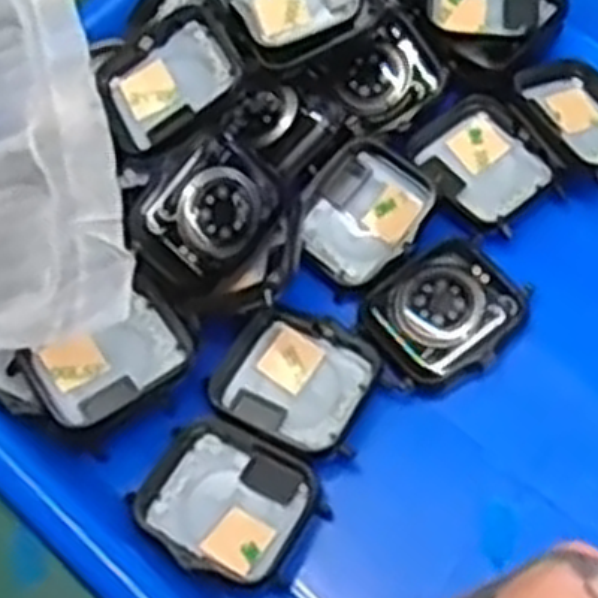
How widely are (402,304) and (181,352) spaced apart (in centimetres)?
6.5

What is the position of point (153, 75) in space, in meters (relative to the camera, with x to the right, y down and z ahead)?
(-0.044, -0.068, 0.340)

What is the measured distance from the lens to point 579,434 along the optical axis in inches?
12.47

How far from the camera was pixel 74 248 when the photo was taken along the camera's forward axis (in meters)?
0.31

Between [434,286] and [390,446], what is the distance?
0.05 m

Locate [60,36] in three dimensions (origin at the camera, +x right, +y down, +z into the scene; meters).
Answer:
(-0.067, -0.074, 0.313)

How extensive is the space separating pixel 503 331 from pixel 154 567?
0.375ft

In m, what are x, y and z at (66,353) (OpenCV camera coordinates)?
(-0.065, 0.015, 0.325)

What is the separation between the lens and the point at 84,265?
304mm

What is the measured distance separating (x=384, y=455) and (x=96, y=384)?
0.08 metres

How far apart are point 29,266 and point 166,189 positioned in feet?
0.14

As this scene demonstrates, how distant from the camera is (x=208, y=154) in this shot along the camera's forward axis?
31.6cm

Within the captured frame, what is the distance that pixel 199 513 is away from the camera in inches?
12.48

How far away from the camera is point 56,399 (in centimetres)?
31.8

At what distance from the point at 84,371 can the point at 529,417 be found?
0.13 meters

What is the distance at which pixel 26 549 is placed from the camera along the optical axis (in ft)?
1.08

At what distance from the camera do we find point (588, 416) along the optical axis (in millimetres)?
318

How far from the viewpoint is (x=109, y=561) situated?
12.13 inches
